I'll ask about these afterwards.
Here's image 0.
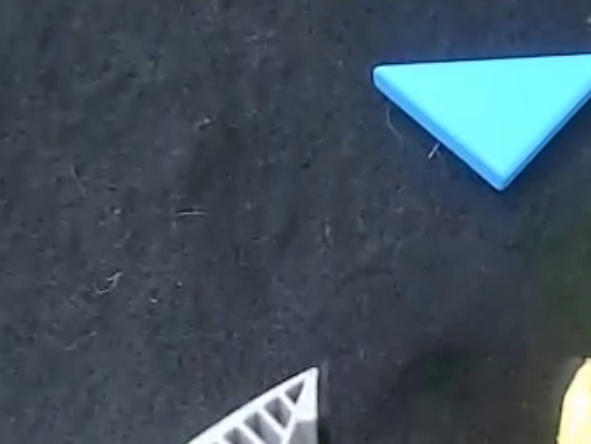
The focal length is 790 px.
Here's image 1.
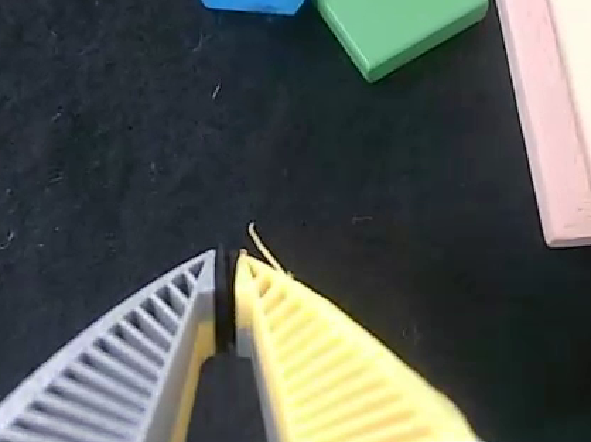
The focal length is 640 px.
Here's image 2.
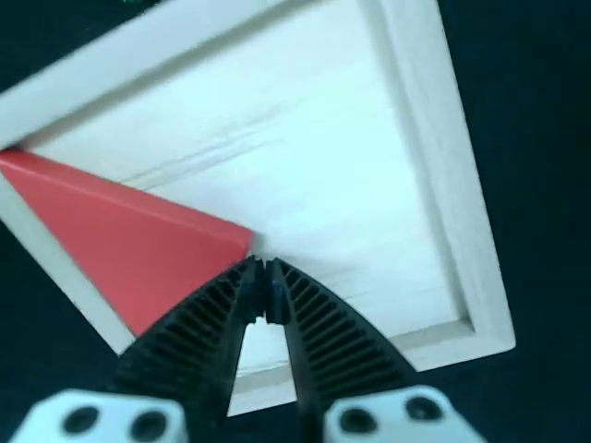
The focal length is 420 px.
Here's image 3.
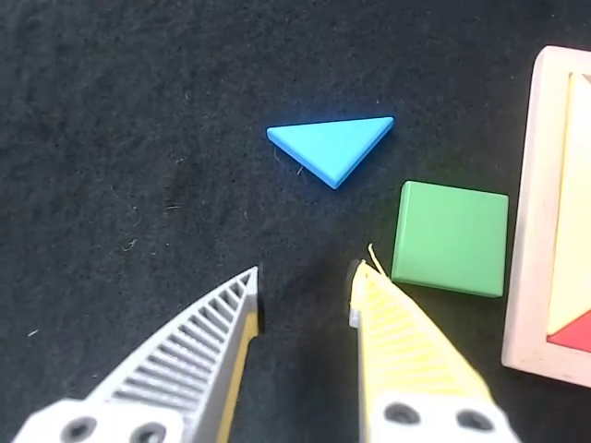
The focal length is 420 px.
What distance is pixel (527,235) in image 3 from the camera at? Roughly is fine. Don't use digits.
fourteen centimetres
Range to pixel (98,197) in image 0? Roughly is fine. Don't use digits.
seventeen centimetres
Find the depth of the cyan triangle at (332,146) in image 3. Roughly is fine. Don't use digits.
sixteen centimetres
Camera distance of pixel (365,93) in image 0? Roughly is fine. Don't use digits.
sixteen centimetres
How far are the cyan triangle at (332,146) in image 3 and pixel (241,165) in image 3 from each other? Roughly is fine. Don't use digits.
four centimetres
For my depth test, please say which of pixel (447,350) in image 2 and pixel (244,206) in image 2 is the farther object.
pixel (447,350) in image 2
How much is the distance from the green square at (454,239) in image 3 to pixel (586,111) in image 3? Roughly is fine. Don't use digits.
seven centimetres
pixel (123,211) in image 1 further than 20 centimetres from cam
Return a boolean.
false
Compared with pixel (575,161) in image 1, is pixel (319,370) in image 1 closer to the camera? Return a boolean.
true
